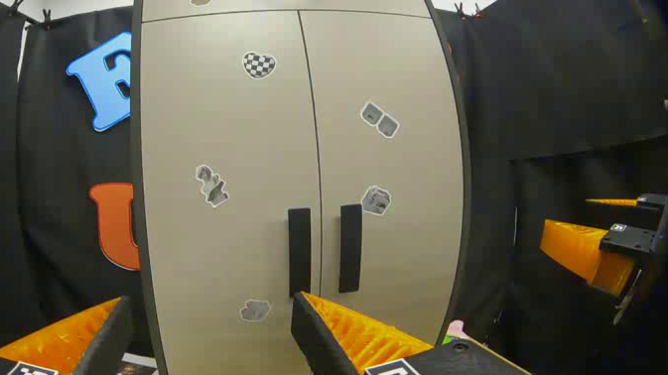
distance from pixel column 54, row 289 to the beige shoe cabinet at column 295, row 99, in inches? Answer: Approximately 38 inches.
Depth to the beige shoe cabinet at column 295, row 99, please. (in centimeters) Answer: 42 centimeters or so.
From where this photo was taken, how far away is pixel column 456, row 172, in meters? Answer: Depth: 0.51 meters.
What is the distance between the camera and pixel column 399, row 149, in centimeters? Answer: It's 47 centimeters away.
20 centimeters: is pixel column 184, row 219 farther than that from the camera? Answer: Yes
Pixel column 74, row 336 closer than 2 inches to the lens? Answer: No
